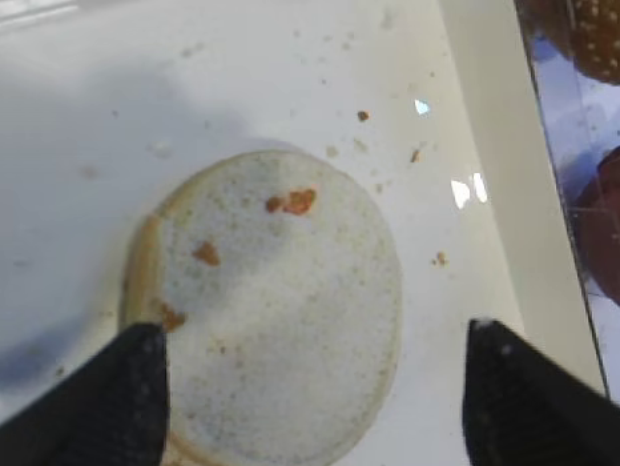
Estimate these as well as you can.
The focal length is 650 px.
Operator: Is the surface at x=249, y=25 nearer to the camera than the surface at x=76, y=404, or the other way round?
Robot: the surface at x=76, y=404
Operator: What's the camera depth reading for the surface at x=385, y=302? A rough figure will do. Don't use digits.
Robot: twenty centimetres
Operator: What's the camera's distance to the surface at x=143, y=304? A rough figure will do. Don't use digits.
Robot: sixteen centimetres
Operator: Tell me the distance from the camera to the surface at x=379, y=326. A rough figure will do. Don't use digits.
Robot: twenty centimetres
Operator: How far does the surface at x=434, y=278 lie from the point of view of this shot? A rough figure will do. Don't use digits.
Robot: twenty-three centimetres
